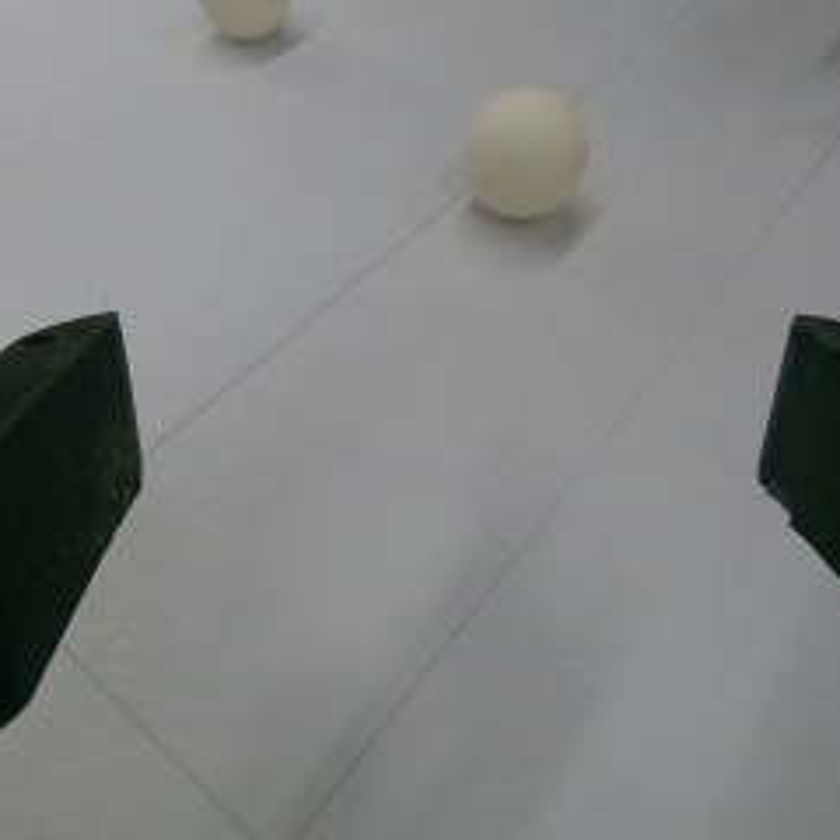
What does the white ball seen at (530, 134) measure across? 4 centimetres
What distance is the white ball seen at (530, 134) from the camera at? 23 centimetres
